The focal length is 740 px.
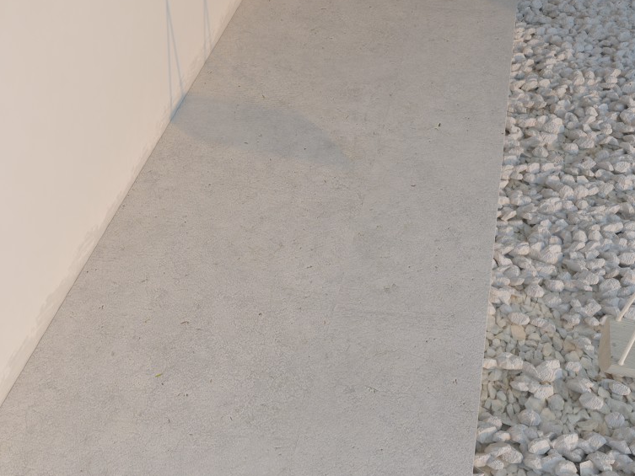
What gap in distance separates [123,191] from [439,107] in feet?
3.70

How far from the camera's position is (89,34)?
1.84m

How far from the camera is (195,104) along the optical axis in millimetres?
2567

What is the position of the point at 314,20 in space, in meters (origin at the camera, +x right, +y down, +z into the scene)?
(-0.01, -0.84, 3.02)

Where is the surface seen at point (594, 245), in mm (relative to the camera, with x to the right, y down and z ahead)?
(815, 23, 2202)

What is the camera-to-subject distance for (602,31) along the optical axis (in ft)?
10.3

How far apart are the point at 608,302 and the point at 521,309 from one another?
0.80 feet

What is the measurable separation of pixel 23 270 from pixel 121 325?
0.29m

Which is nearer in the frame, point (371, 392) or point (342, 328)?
point (371, 392)

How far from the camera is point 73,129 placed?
1827 mm

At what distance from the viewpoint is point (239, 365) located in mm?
1796

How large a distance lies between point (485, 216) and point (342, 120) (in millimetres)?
613

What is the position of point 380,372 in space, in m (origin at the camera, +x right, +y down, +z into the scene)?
(0.16, 0.33, 1.80)

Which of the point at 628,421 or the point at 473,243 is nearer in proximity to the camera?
the point at 628,421

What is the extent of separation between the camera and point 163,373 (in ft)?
5.79

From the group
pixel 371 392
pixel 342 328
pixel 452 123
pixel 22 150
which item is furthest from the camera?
pixel 452 123

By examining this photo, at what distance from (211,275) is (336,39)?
1304 millimetres

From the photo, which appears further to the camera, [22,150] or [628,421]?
[628,421]

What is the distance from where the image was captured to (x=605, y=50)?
3.03m

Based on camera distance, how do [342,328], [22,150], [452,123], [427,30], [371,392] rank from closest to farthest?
[22,150], [371,392], [342,328], [452,123], [427,30]

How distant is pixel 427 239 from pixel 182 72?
101cm

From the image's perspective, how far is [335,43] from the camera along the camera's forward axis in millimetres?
2906

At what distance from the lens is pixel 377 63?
282 cm
